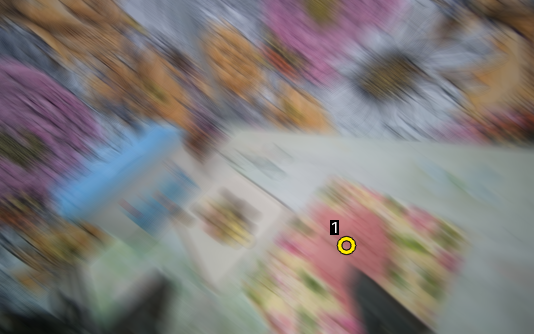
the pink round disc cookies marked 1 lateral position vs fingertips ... Right 14 cm.
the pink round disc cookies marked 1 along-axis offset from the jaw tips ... 17 cm.
